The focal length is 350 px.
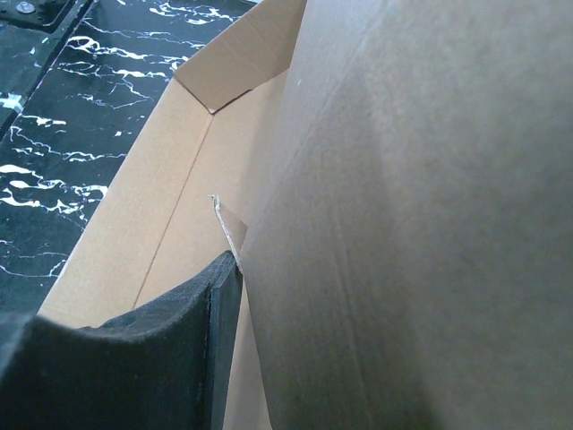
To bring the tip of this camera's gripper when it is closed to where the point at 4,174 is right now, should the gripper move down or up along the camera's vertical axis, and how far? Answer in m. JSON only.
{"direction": "up", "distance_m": 0.057}

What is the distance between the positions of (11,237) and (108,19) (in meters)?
0.324

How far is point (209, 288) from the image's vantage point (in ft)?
0.322

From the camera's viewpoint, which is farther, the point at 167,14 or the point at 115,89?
the point at 167,14

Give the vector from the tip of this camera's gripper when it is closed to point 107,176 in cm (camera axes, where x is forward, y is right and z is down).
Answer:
(18.4, -16.3, -5.6)

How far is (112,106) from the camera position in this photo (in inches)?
14.96

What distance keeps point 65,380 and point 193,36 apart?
51.7 centimetres

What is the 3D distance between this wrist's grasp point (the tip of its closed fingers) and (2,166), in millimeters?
309

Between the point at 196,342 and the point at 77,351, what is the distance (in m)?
0.041

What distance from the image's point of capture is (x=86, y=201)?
31.6cm

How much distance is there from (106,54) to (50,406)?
1.582 feet

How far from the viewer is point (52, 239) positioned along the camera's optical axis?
0.959ft

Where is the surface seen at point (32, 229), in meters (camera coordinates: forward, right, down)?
(0.293, -0.214, 0.010)

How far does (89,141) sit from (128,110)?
0.056m

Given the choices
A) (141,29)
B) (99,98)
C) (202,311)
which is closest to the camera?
(202,311)

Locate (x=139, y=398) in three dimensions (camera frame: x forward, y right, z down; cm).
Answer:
(5.5, -2.3, 2.8)

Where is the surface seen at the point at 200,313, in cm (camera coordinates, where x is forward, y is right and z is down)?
(8.3, -2.0, 2.3)

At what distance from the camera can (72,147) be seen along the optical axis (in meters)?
0.343

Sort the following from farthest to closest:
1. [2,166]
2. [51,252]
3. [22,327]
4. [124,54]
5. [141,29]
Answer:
[141,29], [124,54], [2,166], [51,252], [22,327]

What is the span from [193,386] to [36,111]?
396mm

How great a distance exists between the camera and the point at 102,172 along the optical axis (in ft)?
1.099

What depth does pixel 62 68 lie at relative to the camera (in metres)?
0.394

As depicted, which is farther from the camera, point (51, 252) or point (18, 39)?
point (18, 39)

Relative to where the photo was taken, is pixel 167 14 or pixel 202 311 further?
pixel 167 14

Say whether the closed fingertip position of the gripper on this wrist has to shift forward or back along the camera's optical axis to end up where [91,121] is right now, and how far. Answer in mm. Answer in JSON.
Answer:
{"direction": "forward", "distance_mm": 214}

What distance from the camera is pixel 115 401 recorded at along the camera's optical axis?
48mm

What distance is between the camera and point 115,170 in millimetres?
339
